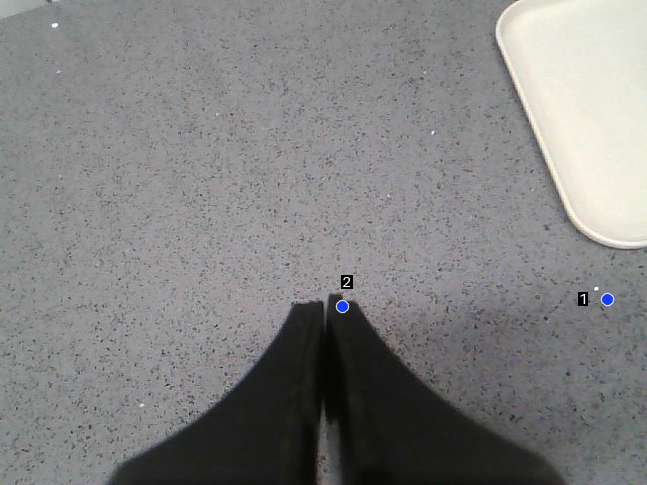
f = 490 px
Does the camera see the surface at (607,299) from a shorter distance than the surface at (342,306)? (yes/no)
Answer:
no
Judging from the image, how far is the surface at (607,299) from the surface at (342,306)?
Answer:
The estimated distance from the surface at (342,306) to the surface at (607,299) is 0.245 m.
